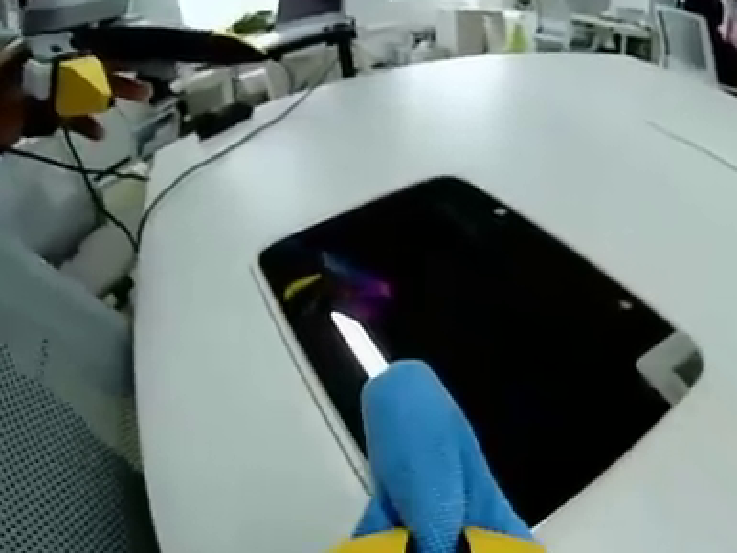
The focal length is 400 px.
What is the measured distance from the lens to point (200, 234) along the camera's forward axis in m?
0.320

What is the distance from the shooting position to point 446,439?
11.3cm

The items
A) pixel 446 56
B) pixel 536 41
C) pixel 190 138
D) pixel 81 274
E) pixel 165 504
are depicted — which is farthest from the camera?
pixel 446 56

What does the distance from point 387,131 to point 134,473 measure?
38.5 centimetres

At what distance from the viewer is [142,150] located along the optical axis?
205.6cm

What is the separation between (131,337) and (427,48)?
4.806 meters

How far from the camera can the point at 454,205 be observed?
0.266 m

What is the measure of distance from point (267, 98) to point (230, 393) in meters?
3.916

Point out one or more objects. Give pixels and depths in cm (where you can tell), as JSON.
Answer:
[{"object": "blue cleaning cloth", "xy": [422, 460], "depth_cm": 10.7}, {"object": "mirror", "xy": [483, 343]}]

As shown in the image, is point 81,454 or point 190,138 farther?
point 190,138

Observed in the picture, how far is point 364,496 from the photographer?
0.435 ft

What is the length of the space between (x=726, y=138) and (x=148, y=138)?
256.9cm

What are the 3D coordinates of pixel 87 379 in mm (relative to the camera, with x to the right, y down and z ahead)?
(-172, 52, 195)

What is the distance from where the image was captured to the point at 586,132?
36.6 centimetres

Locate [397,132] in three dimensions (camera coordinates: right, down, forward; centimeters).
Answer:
(2.7, -15.3, 40.9)

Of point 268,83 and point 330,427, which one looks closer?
point 330,427

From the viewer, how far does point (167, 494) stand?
0.146 m

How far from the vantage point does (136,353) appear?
0.224 m
